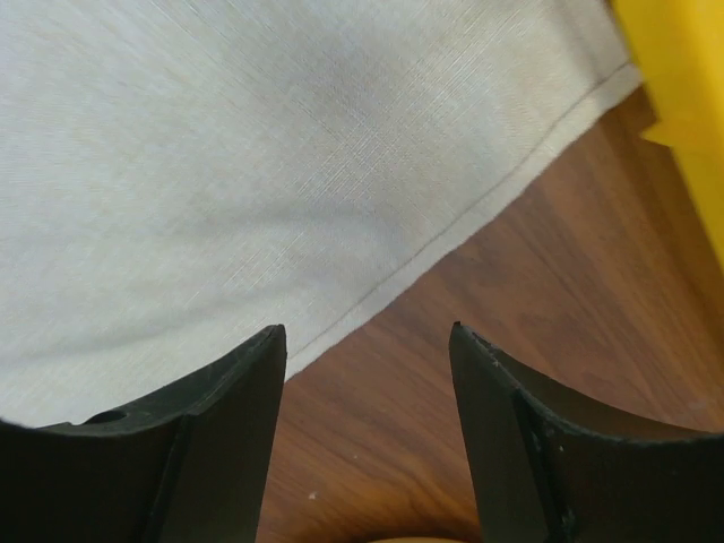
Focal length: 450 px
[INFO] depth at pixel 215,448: 8.3 cm
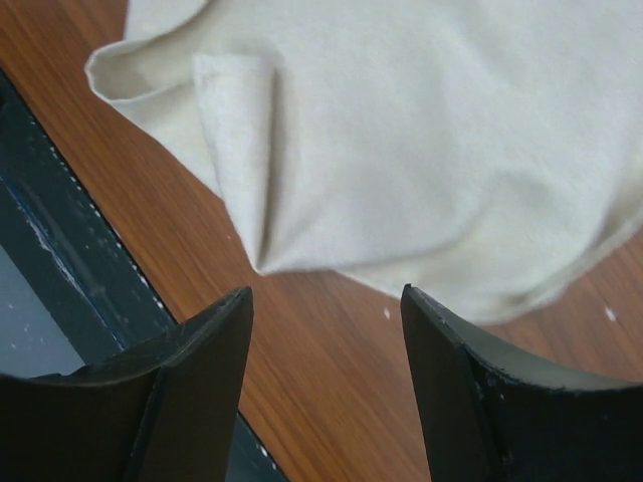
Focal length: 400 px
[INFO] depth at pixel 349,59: 24.9 cm
